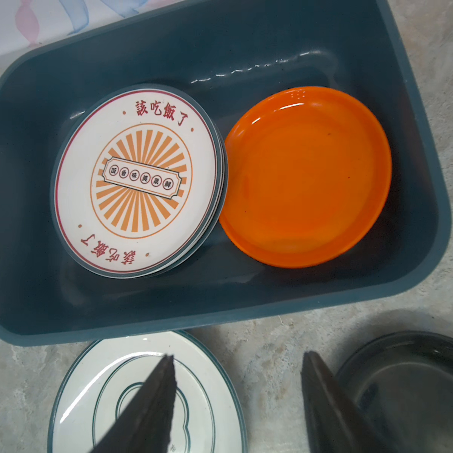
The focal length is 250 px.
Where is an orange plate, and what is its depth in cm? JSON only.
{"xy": [306, 176], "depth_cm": 23.1}
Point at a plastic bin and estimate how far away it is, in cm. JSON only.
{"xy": [20, 275], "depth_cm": 23.3}
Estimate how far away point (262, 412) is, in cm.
22.4
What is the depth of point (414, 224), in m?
0.186
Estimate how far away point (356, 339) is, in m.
0.223
